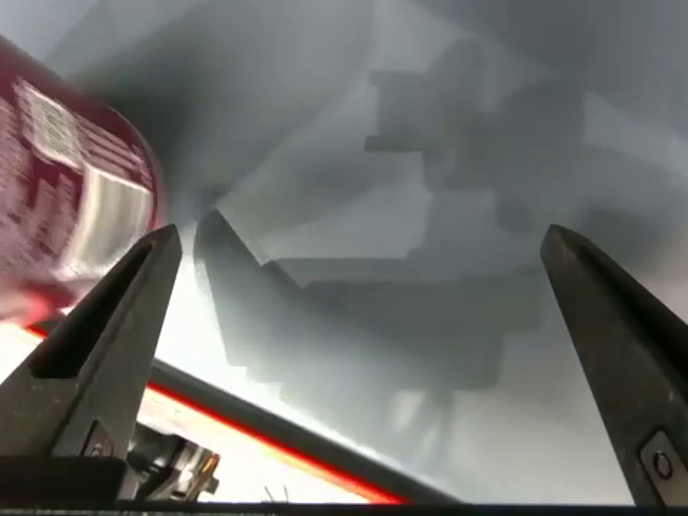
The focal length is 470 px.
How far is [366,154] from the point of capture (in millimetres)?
149

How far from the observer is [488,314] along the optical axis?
15.0 centimetres

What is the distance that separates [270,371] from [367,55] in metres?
0.104

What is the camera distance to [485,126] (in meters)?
0.152

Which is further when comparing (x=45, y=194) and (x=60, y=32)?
(x=60, y=32)

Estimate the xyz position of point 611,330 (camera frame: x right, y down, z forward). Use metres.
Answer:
(0.053, 0.015, 0.096)

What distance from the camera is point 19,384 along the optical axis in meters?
0.073

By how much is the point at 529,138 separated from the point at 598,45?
3.8 centimetres

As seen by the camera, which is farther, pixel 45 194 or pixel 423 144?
pixel 423 144

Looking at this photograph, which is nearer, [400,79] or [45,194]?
[45,194]

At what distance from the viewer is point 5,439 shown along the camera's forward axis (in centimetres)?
6.4

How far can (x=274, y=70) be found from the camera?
0.148m

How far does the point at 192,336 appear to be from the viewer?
145mm

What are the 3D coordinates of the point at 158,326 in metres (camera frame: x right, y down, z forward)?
(-0.044, 0.016, 0.109)

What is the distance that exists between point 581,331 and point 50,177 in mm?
118

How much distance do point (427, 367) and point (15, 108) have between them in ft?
0.409

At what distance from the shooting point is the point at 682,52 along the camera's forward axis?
157mm

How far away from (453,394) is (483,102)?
0.306ft

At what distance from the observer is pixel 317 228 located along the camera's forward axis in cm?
14.7

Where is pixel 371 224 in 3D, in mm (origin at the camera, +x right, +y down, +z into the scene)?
(9, -10, 148)

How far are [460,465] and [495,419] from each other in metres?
0.018
